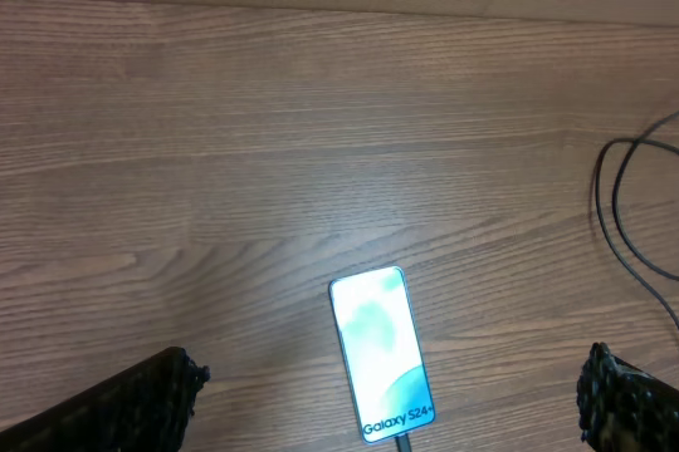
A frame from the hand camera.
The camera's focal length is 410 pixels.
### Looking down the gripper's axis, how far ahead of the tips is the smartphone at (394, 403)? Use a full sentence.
The approach depth from the fingertips to the smartphone at (394, 403) is about 20.8 cm.

